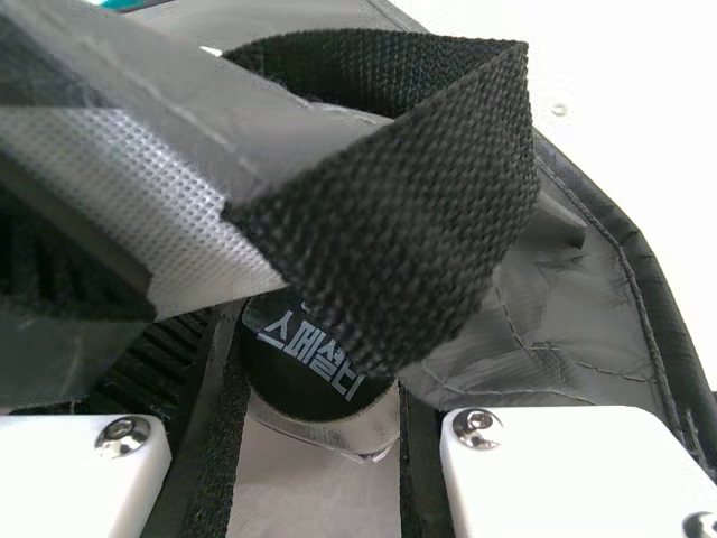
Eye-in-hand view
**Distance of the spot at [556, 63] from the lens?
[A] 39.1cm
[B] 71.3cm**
A

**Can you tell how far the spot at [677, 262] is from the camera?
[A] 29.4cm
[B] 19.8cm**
A

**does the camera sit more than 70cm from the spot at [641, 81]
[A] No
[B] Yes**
A

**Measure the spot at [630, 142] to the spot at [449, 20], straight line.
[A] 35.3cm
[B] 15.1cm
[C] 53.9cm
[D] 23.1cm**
D

